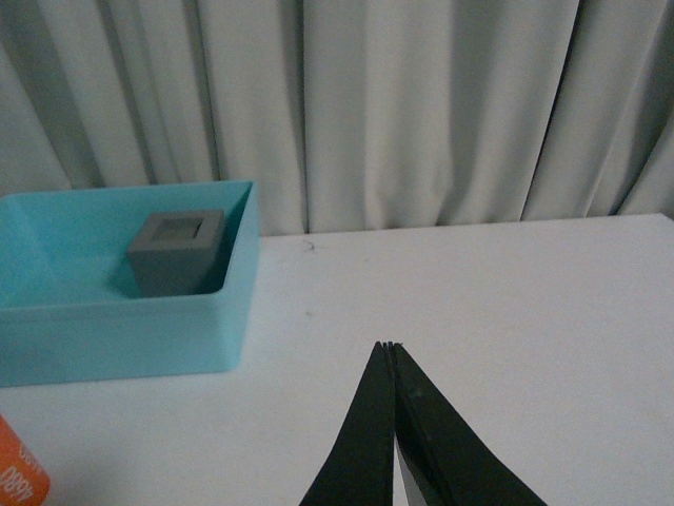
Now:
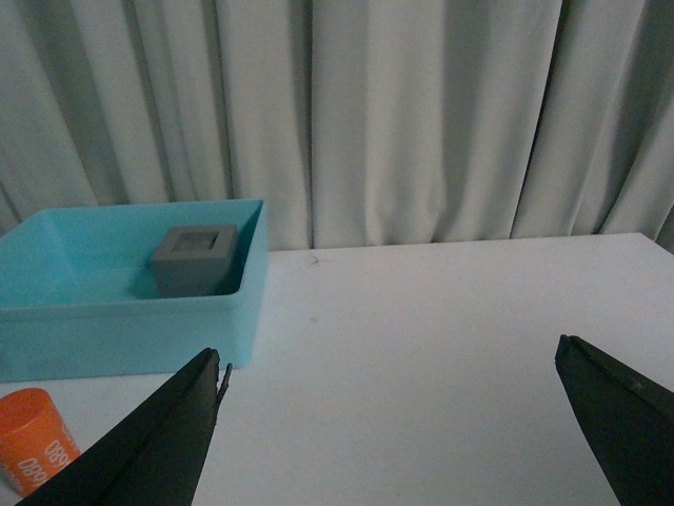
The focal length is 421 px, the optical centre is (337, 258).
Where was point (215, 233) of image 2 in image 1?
[199, 219]
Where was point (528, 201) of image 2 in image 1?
[542, 181]
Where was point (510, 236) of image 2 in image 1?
[522, 217]
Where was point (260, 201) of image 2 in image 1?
[249, 183]
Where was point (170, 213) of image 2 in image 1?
[150, 197]
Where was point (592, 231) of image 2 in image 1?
[610, 211]
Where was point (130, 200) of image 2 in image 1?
[106, 181]
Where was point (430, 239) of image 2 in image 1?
[435, 221]
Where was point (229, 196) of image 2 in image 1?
[215, 177]
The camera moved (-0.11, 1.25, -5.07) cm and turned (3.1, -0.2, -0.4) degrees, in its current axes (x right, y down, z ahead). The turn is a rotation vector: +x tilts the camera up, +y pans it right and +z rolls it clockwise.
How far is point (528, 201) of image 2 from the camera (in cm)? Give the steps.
Match in image 1: (542, 181)
Lens distortion: small
With the camera's turn undone = (542, 181) rotated by (-3.1, 0.2, 0.4) degrees = (543, 206)
Disparity in x = 543 - 528 = 15 px
Pixels from centre = 543 - 337 = 206 px
Depth = (focal length × move right - pixels from centre × move ahead) / disparity = (421 × (-0.11) - 206 × (-5.07)) / 15 = (-46.31 - (-1044.42)) / 15 = 998.11 / 15 = 66.5 cm
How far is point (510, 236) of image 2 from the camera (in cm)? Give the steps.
Match in image 1: (522, 217)
Lens distortion: small
With the camera's turn undone = (522, 217) rotated by (-3.1, 0.2, 0.4) degrees = (523, 241)
Disparity in x = 523 - 510 = 13 px
Pixels from centre = 523 - 337 = 186 px
Depth = (focal length × move right - pixels from centre × move ahead) / disparity = (421 × (-0.11) - 186 × (-5.07)) / 13 = (-46.31 - (-943.02)) / 13 = 896.71 / 13 = 69.0 cm
